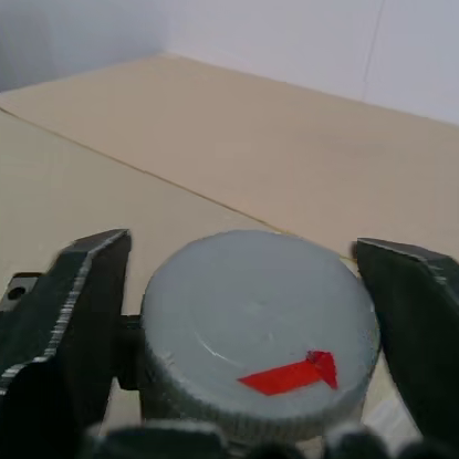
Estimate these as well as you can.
Prompt: Jaw opening for the grey lid @ (239,305)? I need it in cm. Number only.
Response: 4.2

